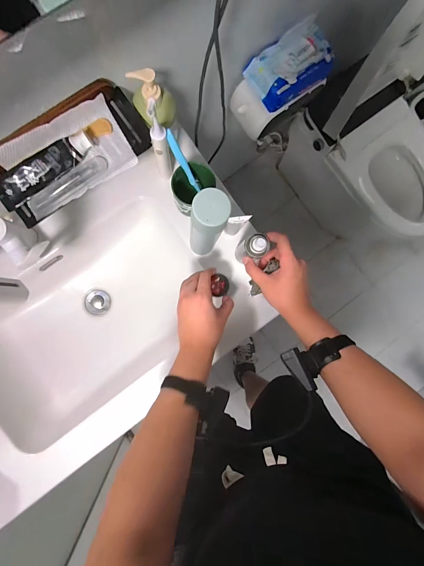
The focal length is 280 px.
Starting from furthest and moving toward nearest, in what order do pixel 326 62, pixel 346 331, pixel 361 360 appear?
1. pixel 346 331
2. pixel 326 62
3. pixel 361 360

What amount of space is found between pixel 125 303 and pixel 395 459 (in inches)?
24.59

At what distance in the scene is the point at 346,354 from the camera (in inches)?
16.67

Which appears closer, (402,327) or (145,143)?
(145,143)

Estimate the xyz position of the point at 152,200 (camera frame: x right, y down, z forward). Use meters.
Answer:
(-0.137, -0.188, 0.651)

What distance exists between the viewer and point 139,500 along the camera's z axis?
31.5 cm

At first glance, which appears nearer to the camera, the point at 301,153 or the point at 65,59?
the point at 65,59

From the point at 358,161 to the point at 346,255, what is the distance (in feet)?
1.419

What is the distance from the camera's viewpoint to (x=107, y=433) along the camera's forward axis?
596mm

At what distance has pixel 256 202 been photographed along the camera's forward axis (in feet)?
4.790

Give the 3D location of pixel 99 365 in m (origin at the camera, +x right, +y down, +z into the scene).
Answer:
(-0.281, 0.207, 0.710)

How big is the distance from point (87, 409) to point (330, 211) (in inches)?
47.12

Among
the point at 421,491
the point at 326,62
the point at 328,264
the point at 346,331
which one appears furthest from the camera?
the point at 346,331

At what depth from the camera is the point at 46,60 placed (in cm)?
43.5

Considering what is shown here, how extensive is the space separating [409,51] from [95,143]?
1.069 m

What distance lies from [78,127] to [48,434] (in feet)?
2.067

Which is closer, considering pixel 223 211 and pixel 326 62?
pixel 223 211

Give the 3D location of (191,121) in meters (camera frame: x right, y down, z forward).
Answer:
(-0.046, -0.367, 0.645)

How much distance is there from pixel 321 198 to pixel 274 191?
252 millimetres

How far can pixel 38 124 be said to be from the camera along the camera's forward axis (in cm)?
43.5

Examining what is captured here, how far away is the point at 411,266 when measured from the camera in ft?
4.742

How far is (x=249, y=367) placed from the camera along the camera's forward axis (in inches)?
51.51

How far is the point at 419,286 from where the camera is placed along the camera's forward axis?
1433 millimetres
